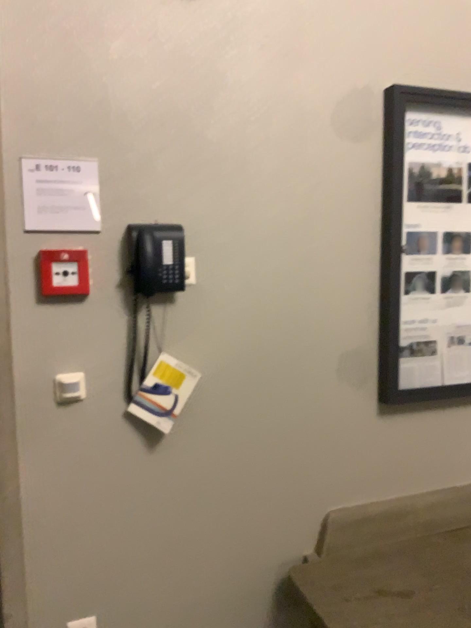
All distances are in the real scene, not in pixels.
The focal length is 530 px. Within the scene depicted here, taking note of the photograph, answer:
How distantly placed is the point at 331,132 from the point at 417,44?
0.49 meters

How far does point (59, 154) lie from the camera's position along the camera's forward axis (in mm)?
1551

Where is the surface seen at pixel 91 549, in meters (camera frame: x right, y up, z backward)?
(-0.46, -0.77, -1.67)

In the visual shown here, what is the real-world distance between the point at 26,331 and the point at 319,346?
0.98 m

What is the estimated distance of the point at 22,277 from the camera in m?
1.54

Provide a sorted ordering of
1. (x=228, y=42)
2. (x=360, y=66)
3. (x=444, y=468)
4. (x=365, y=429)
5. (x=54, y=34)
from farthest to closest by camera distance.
(x=444, y=468)
(x=365, y=429)
(x=360, y=66)
(x=228, y=42)
(x=54, y=34)

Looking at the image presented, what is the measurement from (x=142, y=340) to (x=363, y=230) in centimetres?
88

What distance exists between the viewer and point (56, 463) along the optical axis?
161 centimetres

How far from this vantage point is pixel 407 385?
2.03 m

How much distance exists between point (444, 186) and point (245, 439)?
1194 millimetres

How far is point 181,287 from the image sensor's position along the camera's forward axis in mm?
1691

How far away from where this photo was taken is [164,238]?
1.61 m

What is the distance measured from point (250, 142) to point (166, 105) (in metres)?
0.29

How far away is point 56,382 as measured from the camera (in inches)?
62.7

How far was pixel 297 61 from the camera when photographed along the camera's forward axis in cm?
177

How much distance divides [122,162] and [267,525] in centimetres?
133

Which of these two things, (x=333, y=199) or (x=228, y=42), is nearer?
(x=228, y=42)

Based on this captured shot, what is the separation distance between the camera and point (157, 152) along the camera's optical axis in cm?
165

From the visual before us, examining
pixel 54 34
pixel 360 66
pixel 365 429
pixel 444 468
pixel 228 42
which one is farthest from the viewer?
pixel 444 468

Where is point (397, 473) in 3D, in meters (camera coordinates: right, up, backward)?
(0.63, -0.65, -2.06)

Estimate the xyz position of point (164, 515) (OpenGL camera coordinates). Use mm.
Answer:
(-232, -688, -1744)

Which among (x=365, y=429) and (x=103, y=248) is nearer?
(x=103, y=248)

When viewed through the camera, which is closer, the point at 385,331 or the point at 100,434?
the point at 100,434
